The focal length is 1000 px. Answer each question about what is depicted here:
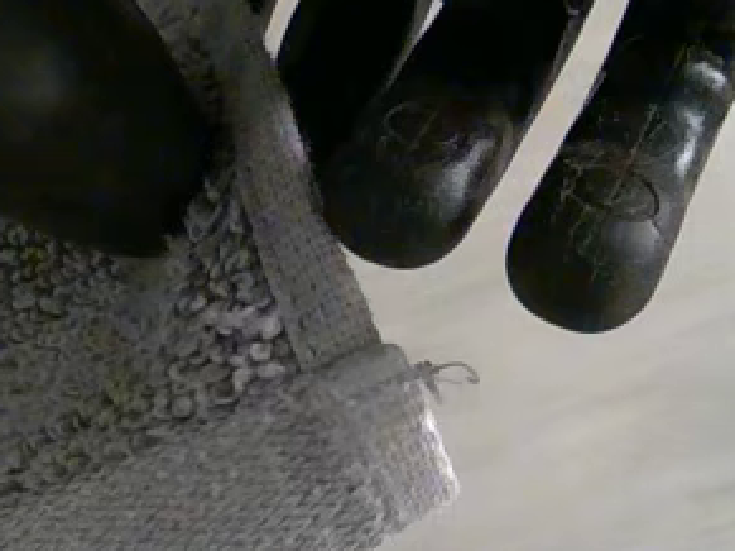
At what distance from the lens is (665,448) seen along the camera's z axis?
58.4cm

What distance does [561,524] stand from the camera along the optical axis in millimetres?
568

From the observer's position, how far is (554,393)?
1.853ft

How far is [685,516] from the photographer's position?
58.8 cm

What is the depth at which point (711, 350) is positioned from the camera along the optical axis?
58.9 centimetres
